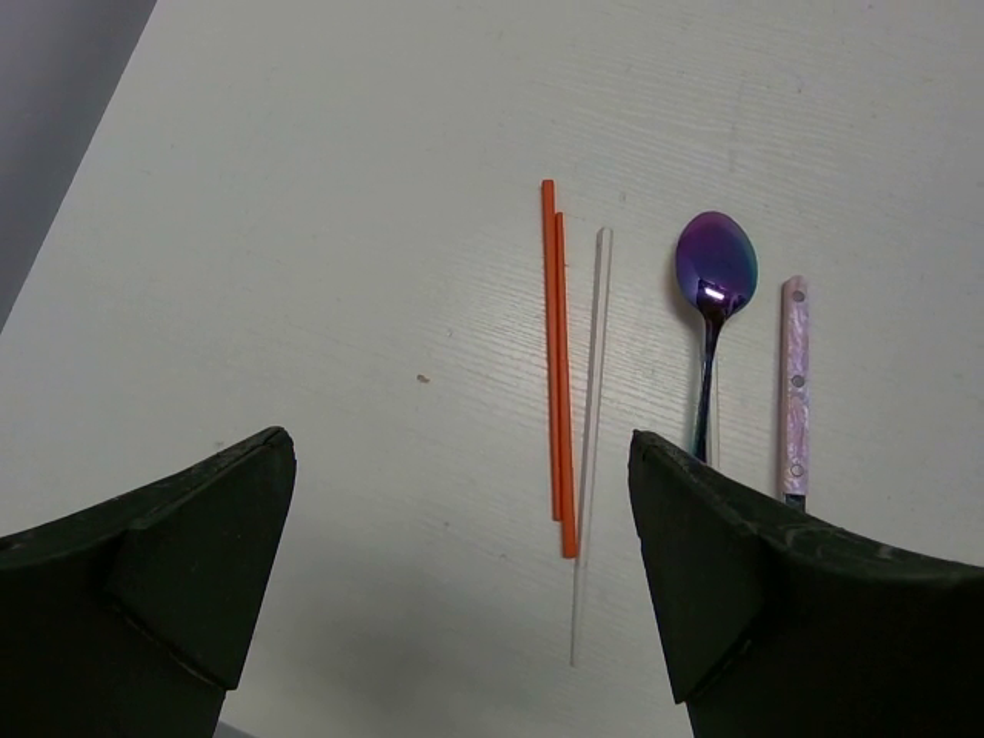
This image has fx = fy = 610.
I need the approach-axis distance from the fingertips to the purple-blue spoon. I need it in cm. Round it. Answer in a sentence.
Ignoring sideways offset, the purple-blue spoon is ahead of the fingertips along the gripper's pointing direction by 17 cm.

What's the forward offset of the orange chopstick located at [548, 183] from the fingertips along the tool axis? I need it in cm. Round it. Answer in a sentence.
The fingertips would come level with the orange chopstick located at [548, 183] after a forward move of 22 cm.

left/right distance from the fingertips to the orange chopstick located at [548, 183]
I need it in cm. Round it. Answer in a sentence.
The left/right displacement of the orange chopstick located at [548, 183] relative to the tool tip is 4 cm to the right.

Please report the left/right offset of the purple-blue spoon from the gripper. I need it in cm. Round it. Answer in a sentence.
Seen from the wrist camera, the purple-blue spoon is offset from the fingertips by 13 cm to the right.

